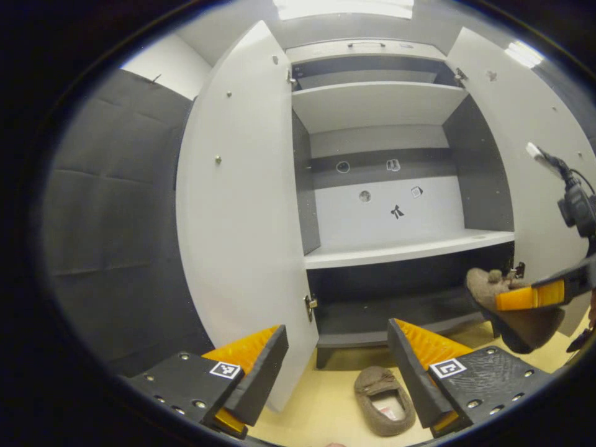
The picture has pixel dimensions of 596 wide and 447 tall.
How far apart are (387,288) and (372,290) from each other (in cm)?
5.2

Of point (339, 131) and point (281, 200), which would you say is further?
point (339, 131)

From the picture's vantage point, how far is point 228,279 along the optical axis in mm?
173

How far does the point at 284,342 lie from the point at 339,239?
55.4 cm

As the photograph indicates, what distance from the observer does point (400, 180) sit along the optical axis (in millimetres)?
596

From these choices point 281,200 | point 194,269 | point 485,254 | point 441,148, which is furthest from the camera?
point 441,148

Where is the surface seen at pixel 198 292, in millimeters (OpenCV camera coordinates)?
(-81, 60, 135)

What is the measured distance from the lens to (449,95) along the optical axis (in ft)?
1.11

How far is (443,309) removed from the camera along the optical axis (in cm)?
36.5

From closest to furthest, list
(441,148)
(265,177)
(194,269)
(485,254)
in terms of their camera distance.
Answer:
(194,269) < (265,177) < (485,254) < (441,148)

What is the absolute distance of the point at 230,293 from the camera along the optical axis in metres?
0.17

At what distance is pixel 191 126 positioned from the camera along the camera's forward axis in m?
0.14

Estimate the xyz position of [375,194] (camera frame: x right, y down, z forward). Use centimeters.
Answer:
(25.9, -11.4, 62.2)

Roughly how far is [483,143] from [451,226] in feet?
1.18

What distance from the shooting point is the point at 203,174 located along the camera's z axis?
0.15 metres

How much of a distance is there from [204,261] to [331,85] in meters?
0.56

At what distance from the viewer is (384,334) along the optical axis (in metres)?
0.35

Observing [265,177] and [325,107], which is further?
[325,107]

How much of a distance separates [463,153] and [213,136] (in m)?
0.69

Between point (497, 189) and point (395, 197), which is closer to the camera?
point (497, 189)

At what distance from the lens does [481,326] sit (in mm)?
305

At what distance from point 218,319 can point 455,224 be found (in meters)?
0.74

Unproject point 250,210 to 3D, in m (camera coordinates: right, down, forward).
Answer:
(-0.057, -0.017, 0.231)
